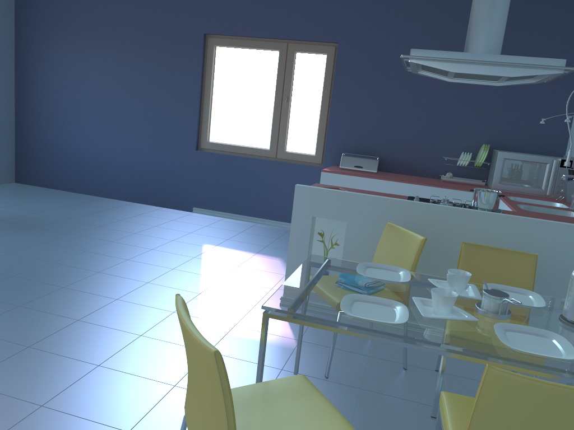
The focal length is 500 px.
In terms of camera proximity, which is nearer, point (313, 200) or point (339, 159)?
point (313, 200)

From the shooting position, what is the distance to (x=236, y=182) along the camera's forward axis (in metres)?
5.52

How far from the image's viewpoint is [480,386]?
46.7 inches

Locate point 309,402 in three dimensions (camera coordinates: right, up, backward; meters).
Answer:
(0.07, -0.56, -1.49)

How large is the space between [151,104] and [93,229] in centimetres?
178

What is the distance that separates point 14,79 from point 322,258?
5.51 metres

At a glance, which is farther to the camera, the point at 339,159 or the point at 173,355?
the point at 339,159

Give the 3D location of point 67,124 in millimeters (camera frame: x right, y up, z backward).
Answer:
(-2648, 1099, -5998)

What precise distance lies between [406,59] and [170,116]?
340 centimetres

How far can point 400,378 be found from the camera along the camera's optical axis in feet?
8.08

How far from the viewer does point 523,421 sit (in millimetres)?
1159

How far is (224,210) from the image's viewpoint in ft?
18.4

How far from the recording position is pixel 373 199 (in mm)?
2941

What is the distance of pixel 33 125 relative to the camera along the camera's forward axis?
613 centimetres

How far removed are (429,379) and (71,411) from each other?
164 centimetres

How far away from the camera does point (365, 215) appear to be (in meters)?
2.97

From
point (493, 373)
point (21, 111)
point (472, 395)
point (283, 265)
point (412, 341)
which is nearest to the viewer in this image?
point (493, 373)

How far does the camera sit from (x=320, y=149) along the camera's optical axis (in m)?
5.25

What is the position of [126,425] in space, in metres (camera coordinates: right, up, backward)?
(-0.61, -0.80, -1.89)

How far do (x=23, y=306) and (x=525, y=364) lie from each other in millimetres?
2574

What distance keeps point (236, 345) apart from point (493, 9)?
2.34m

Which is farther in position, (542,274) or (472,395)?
(542,274)

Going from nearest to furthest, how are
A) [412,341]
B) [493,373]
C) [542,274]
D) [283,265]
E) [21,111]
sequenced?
1. [493,373]
2. [412,341]
3. [542,274]
4. [283,265]
5. [21,111]
